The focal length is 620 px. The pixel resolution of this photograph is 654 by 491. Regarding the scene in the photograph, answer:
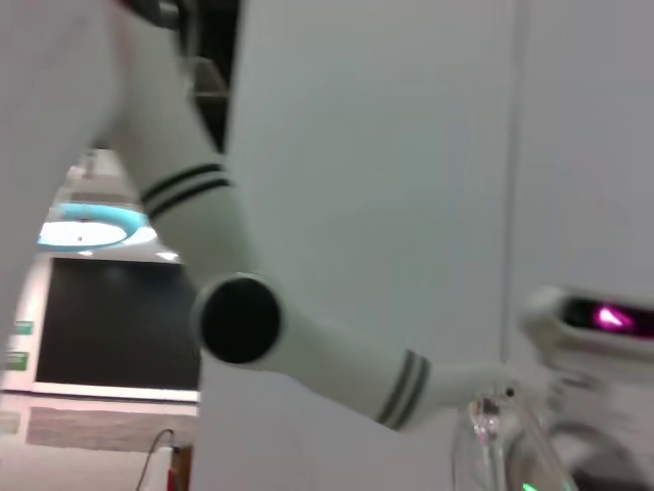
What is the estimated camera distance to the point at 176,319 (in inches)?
170.76

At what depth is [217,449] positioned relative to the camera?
29.43 inches

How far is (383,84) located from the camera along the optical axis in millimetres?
785

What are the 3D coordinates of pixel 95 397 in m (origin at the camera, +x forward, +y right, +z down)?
(4.339, -1.657, 1.041)

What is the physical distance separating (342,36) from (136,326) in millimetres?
3907

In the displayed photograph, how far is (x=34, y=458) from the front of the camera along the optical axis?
3684 mm

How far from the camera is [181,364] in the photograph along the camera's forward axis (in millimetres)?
4298

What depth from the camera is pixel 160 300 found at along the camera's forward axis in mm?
4364

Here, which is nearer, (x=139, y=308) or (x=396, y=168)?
(x=396, y=168)

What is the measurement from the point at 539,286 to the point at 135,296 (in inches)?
158.22

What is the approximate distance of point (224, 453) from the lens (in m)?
0.75

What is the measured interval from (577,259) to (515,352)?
13.1 cm

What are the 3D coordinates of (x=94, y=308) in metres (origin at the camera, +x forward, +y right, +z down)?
(4.404, -1.692, 0.429)

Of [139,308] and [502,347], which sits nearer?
[502,347]

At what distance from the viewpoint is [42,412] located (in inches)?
170.82

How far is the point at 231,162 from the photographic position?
79.1 centimetres

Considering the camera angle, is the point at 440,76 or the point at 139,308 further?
the point at 139,308

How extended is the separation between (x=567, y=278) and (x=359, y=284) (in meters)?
0.24

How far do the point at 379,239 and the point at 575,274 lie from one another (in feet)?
0.76

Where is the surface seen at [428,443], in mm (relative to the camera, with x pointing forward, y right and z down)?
(720, 109, 226)

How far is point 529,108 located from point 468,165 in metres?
0.10
